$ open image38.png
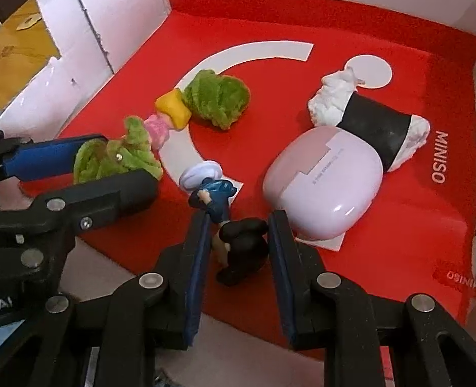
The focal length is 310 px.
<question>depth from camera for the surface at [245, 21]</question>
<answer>about 22 centimeters</answer>
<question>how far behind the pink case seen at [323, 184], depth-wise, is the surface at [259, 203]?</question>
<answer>about 3 centimeters</answer>
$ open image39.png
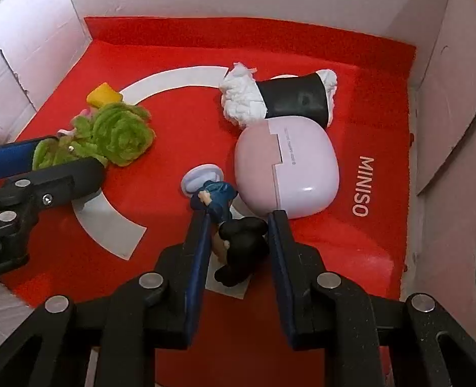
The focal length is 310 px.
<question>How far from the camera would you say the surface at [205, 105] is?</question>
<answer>about 18 centimeters</answer>
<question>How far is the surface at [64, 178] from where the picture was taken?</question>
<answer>about 12 centimeters</answer>
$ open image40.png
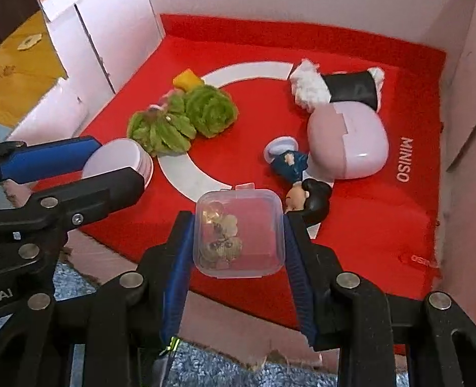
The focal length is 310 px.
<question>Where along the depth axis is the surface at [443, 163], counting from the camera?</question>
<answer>about 16 centimeters</answer>
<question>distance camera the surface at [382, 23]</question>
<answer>about 18 centimeters</answer>
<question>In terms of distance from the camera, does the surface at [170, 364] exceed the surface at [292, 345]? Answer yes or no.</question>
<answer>yes</answer>
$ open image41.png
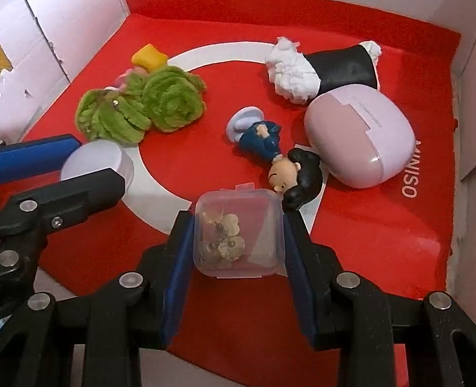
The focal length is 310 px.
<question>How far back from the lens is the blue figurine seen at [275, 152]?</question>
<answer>about 13 centimeters</answer>
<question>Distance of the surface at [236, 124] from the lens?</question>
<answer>about 14 centimeters</answer>
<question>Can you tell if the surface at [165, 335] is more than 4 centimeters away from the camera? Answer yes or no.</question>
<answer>yes</answer>
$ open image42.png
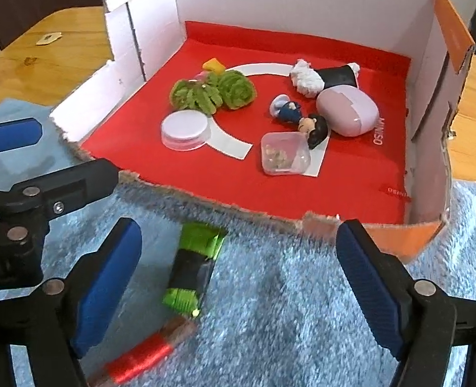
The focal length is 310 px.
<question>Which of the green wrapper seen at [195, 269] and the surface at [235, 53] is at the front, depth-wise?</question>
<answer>the green wrapper seen at [195, 269]</answer>
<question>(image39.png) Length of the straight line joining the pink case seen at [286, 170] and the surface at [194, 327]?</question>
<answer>about 7 centimeters</answer>
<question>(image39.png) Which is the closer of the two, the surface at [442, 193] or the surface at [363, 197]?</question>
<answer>the surface at [442, 193]</answer>
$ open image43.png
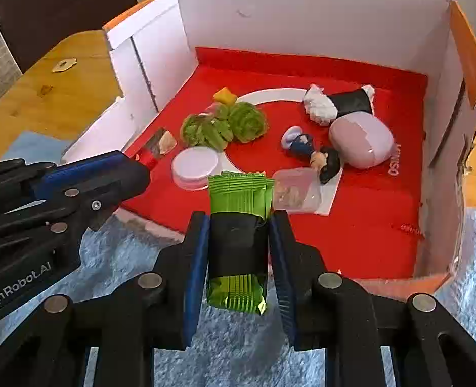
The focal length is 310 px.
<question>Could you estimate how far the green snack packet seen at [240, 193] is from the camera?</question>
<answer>about 13 centimeters</answer>
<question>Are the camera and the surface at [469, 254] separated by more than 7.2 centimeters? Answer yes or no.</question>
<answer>yes</answer>
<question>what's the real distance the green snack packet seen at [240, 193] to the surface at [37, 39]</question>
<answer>about 137 centimeters</answer>
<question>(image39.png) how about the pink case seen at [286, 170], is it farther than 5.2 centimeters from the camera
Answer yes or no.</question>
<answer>yes</answer>
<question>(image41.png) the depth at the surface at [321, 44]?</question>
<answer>about 18 centimeters</answer>
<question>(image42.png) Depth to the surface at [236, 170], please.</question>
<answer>about 22 centimeters</answer>
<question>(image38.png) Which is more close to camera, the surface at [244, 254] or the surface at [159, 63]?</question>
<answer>the surface at [244, 254]</answer>
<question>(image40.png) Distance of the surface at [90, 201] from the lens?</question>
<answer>about 12 centimeters</answer>
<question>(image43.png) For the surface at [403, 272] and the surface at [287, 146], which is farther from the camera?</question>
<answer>the surface at [287, 146]</answer>
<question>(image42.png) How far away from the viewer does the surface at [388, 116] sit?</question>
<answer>about 24 centimeters</answer>
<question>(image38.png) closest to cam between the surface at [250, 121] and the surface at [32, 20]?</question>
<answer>the surface at [250, 121]</answer>
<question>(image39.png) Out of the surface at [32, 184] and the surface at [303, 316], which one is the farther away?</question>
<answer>the surface at [32, 184]</answer>
